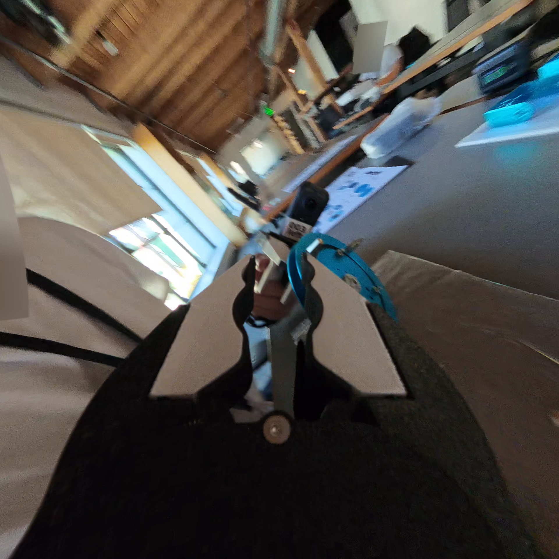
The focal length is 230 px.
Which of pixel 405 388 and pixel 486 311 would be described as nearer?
pixel 405 388

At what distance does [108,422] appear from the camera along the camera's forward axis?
5.6cm

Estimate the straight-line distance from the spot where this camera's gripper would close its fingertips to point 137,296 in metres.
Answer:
0.270

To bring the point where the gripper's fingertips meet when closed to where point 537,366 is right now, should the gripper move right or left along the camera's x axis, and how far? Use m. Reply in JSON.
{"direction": "right", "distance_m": 0.154}

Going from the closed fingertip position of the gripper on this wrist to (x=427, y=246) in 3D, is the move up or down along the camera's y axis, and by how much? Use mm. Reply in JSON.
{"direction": "up", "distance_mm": 23}

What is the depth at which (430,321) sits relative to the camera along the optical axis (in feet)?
0.675

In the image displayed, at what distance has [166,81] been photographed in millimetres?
4415

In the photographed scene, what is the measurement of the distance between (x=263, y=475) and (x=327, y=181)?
127.4 centimetres

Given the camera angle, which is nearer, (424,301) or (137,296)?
(424,301)

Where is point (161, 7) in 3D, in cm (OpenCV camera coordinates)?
(-166.7, -382.9, 330.4)

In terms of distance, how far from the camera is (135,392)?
63mm

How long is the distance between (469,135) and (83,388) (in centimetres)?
62.8

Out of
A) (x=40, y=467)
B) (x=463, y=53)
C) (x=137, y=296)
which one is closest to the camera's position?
(x=40, y=467)

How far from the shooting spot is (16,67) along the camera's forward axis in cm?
253.0

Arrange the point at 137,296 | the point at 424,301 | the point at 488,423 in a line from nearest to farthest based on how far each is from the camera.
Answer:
1. the point at 488,423
2. the point at 424,301
3. the point at 137,296

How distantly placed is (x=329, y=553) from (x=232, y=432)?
0.082 ft

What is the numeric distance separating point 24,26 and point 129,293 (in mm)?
3890

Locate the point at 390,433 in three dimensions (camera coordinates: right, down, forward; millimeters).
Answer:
(26, 36, 54)

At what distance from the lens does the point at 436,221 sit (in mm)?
300

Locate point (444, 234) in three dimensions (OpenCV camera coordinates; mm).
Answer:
(192, -53, 274)

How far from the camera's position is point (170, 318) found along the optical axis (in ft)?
0.283

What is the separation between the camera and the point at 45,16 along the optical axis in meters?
2.112

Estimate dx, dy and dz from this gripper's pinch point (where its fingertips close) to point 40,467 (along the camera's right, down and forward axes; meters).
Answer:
(-0.163, 0.144, 0.008)

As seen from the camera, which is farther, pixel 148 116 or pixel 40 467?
pixel 148 116

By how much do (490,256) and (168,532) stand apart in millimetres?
280

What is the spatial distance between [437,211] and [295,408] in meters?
0.303

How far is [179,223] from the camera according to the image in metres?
4.471
